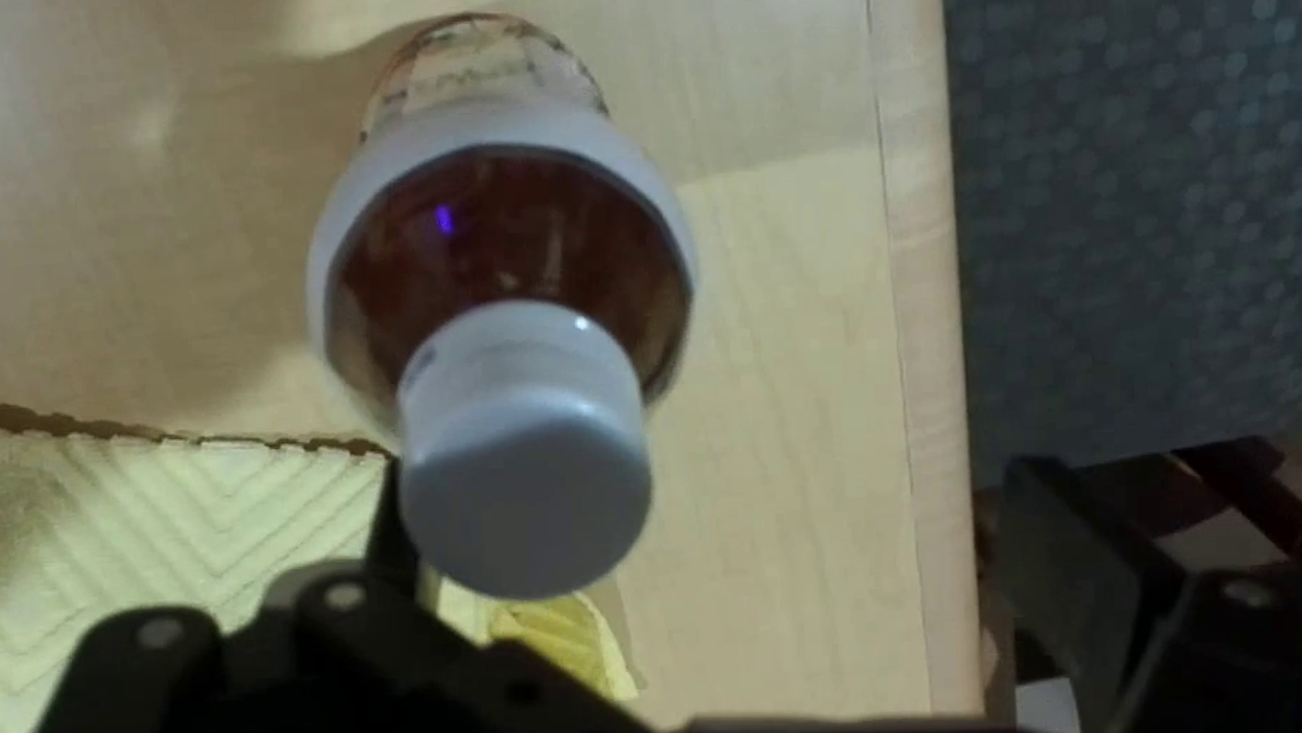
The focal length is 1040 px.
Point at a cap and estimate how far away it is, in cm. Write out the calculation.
Pixel: (528, 487)
Edges: (516, 300), (531, 599)
Size in the image = sqrt((531 - 516)^2 + (599 - 300)^2) = 299 px
Real size: about 4.1 cm
Depth = focal length * real size / size in the image = 1040 * 4.1 / 299 = 14.3 cm
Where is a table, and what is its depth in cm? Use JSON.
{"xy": [783, 452], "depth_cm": 36.9}
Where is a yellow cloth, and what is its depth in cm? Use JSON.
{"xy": [102, 550], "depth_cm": 33.6}
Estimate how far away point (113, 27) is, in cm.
29.1
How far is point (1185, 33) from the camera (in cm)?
59.9
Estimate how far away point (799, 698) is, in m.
0.426
